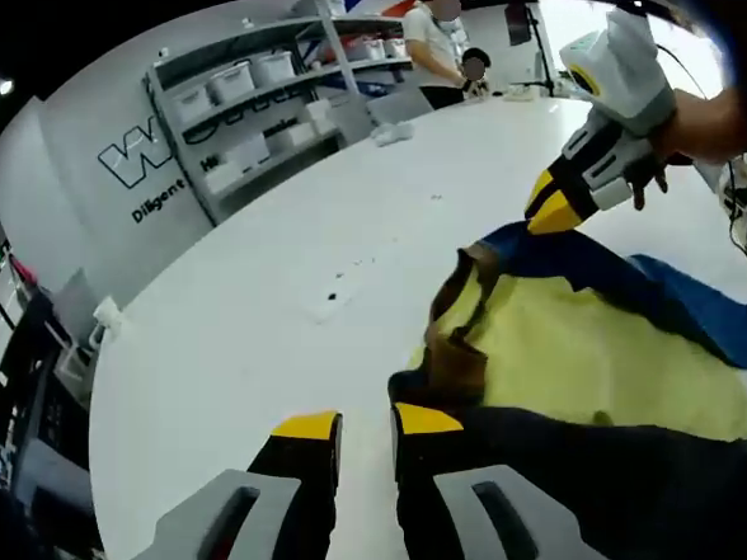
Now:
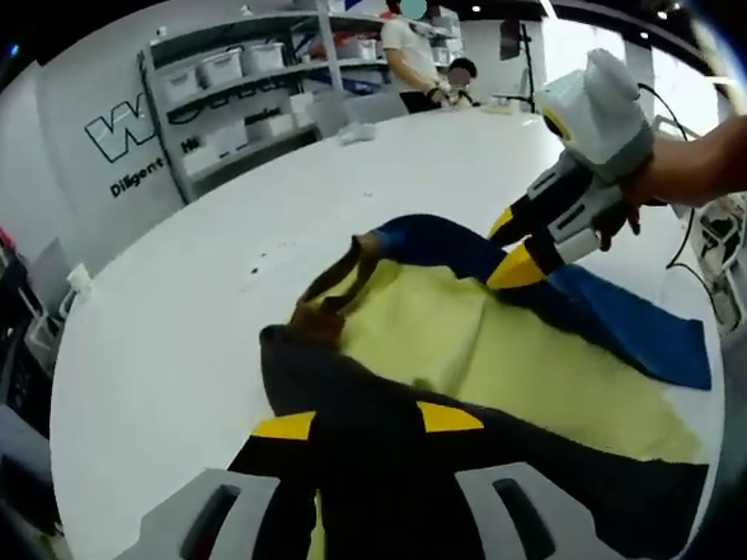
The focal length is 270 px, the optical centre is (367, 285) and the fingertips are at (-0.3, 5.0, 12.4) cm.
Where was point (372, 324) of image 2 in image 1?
[504, 351]
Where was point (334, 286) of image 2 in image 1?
[449, 311]
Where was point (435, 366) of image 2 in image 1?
[602, 394]
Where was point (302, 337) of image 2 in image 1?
[451, 385]
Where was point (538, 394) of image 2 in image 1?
[671, 402]
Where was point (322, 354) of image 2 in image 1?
[485, 410]
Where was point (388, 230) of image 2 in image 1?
[496, 240]
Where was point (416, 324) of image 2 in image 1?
[556, 347]
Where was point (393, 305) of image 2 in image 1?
[520, 327]
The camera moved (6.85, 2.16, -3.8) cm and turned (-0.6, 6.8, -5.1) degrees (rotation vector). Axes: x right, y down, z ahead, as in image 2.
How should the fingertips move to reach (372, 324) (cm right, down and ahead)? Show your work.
Match in image 1: (504, 351)
Lens distortion: too large to triangulate
Depth by eye ~ 22.1 cm
Right of the camera = (x - centre x) * depth / focal length = (372 - 367) * 22.1 / 270 = 0.4 cm
Down from the camera = (y - centre y) * depth / focal length = (324 - 285) * 22.1 / 270 = 3.2 cm
From the fingertips = (right, down, depth) - fingertips = (0.4, 3.2, 22.1) - (-0.3, 5.0, 12.4) = (0.7, -1.8, 9.7) cm
Between the fingers? no
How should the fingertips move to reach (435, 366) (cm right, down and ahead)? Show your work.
Match in image 1: (602, 394)
Lens distortion: too large to triangulate
Depth by eye ~ 15.6 cm
Right of the camera ~ 4.1 cm
Down from the camera ~ 4.9 cm
From the fingertips = (right, down, depth) - fingertips = (4.1, 4.9, 15.6) - (-0.3, 5.0, 12.4) = (4.4, -0.1, 3.2) cm
Between the fingers? no
